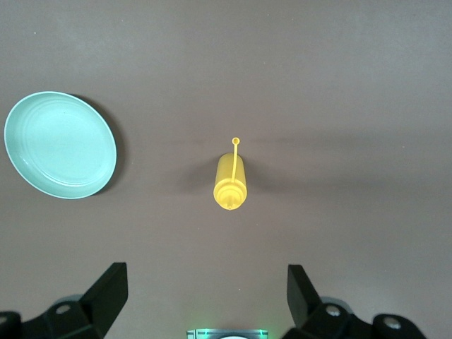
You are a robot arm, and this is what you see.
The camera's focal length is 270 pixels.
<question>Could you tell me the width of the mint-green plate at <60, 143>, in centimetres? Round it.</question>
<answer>~20 cm</answer>
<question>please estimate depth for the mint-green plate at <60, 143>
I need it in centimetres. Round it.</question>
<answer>~50 cm</answer>
